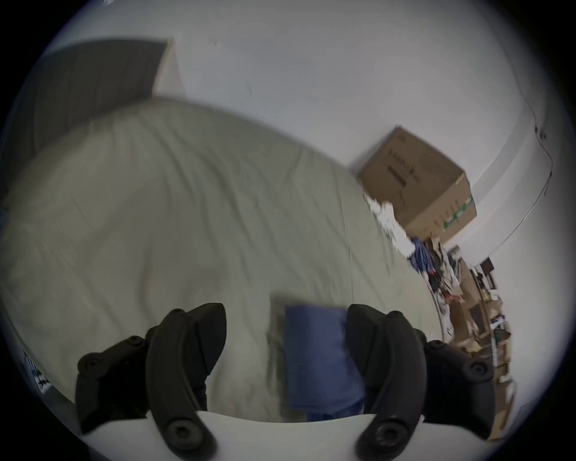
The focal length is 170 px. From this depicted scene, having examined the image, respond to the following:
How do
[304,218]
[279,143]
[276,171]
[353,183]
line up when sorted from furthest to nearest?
[353,183] → [279,143] → [276,171] → [304,218]

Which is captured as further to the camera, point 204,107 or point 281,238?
point 204,107

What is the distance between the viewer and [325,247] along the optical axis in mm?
390

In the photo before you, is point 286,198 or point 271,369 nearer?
point 271,369

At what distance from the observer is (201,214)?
27.3 cm

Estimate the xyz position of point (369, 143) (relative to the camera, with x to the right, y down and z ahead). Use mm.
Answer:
(552, -598, 981)

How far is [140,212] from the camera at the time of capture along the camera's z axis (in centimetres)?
20.9

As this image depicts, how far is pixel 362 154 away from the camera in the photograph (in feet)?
3.439

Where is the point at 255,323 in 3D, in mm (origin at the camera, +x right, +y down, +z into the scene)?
(-45, 125, 207)

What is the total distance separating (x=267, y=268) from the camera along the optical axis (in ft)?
0.905

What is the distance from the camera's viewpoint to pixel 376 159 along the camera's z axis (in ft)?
3.323

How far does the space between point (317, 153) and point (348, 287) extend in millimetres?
850

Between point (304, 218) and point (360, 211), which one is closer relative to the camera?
point (304, 218)

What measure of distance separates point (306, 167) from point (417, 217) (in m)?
0.577

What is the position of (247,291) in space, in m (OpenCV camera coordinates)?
(-0.058, 0.087, 0.232)

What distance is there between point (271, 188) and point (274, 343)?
353 millimetres

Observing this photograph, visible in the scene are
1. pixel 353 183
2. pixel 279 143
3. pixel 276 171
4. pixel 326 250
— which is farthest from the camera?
pixel 353 183

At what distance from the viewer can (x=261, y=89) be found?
723mm

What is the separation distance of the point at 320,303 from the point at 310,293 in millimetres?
26

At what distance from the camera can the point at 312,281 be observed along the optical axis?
0.306m

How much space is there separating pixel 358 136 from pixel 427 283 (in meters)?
0.972

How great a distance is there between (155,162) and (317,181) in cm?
53.1

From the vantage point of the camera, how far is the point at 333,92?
743 mm
